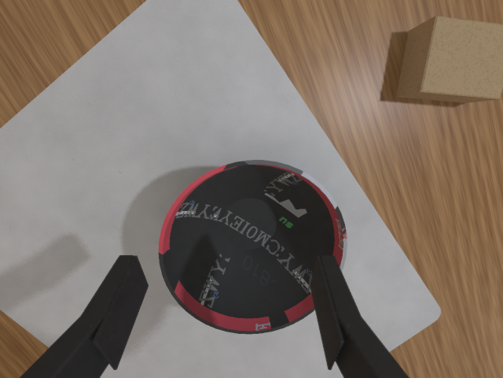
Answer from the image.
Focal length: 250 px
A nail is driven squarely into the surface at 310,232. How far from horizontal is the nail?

approx. 37 degrees

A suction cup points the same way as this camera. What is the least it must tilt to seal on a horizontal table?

approx. 14 degrees

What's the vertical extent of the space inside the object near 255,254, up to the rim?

approx. 0.049 meters

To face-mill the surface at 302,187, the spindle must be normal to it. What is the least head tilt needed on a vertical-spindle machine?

approx. 63 degrees

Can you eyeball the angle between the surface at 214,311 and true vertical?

approx. 18 degrees

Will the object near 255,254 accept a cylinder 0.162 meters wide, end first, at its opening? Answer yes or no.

no

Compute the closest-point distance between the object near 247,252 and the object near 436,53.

approx. 0.095 meters

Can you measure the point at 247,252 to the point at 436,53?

approx. 0.188 meters

